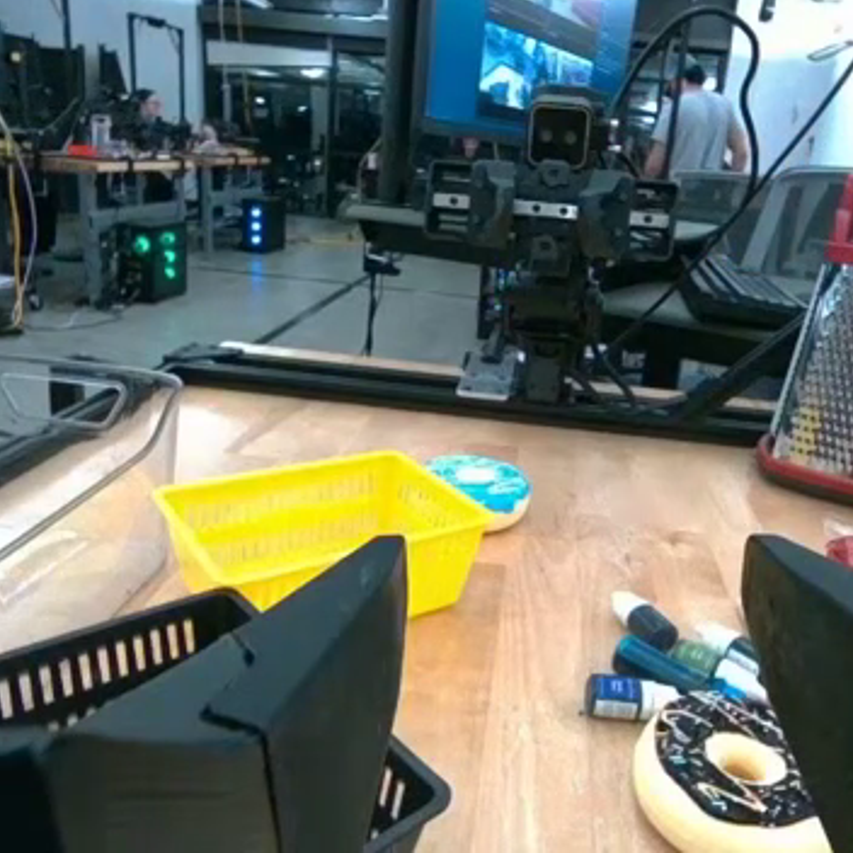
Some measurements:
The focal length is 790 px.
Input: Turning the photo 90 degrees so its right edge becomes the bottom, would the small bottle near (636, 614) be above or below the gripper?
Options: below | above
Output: below
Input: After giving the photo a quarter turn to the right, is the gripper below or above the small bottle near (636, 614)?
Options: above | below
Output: above
